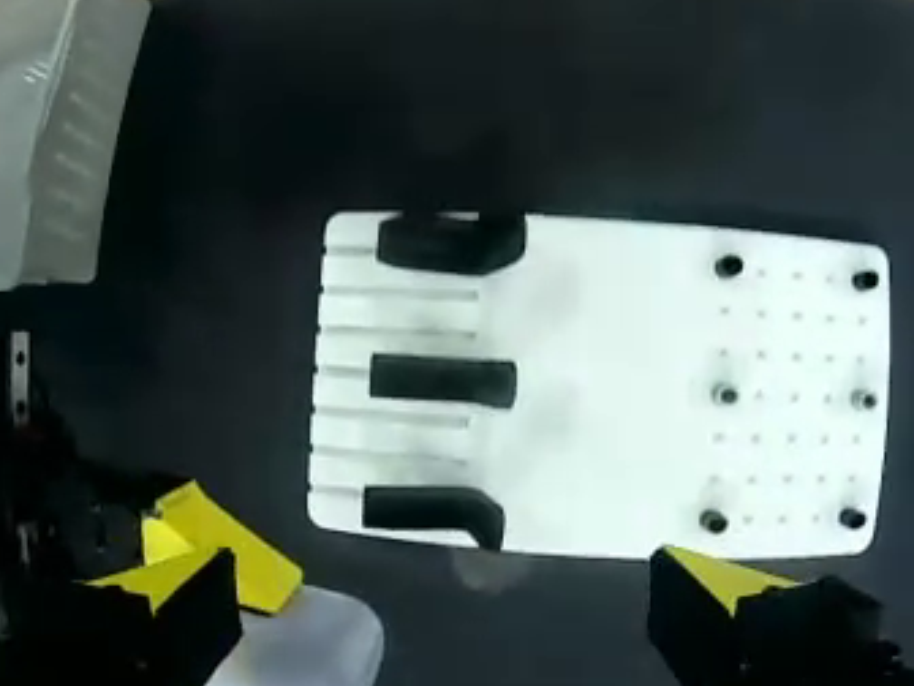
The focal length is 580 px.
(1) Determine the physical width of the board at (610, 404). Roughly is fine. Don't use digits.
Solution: sixteen centimetres
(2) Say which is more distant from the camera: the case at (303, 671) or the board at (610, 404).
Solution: the board
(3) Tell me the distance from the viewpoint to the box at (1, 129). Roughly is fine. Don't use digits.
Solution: thirty-four centimetres
